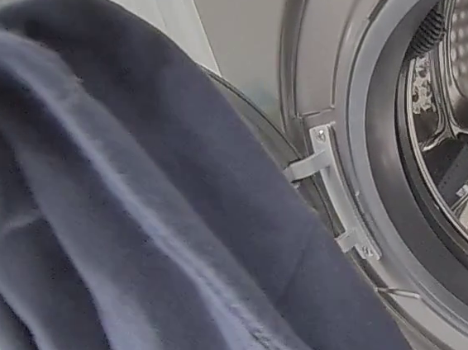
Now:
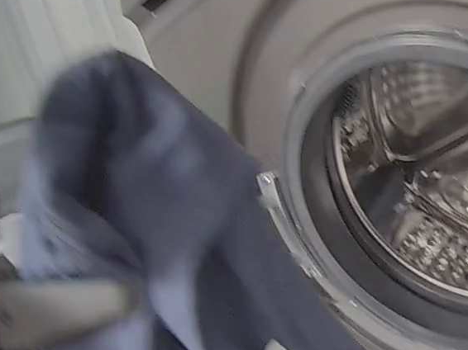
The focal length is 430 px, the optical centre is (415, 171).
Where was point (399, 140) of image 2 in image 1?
[467, 111]
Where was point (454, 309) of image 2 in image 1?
out of view
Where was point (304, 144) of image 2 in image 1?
[373, 84]
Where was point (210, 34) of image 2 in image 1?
out of view
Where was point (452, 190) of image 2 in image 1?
out of view
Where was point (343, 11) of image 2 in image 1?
out of view
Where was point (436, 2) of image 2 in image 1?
out of view
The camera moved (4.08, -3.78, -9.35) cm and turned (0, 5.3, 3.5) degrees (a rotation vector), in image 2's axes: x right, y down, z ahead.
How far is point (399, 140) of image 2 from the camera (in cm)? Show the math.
Match in image 1: (467, 111)
Lens distortion: small
Corrected for the turn = (467, 111) rotated by (0, -5.3, -3.5) degrees = (423, 110)
Disparity in y = 110 - 140 = -30 px
Pixels from centre = 110 - 171 = -61 px
Depth = (focal length · move down - pixels from centre · move ahead) / disparity = (430 · (-3.78) - (-61) · (-9.35)) / (-30) = (-1625.4 - 570.35) / (-30) = -2195.75 / (-30) = 73.2 cm
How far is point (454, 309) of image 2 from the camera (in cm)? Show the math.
Match in image 1: out of view, so can't triangulate
Estimated depth ≈ 47.5 cm
